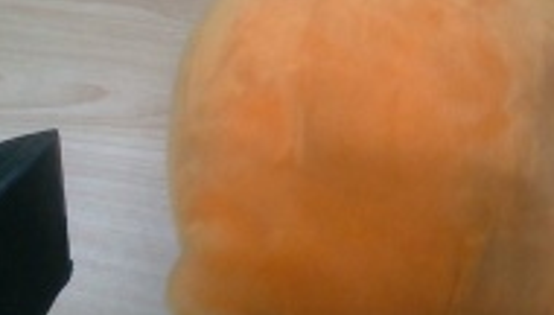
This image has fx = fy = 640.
[request] For this image, determine the depth of the surface at (208, 240). (in meters)
[reply] 0.146 m
[request] For this image, determine the depth of the round orange plush toy at pixel (395, 123). (in meters)
[reply] 0.130 m
[request] For this image, determine the depth of the surface at (290, 269). (in meters)
[reply] 0.136 m
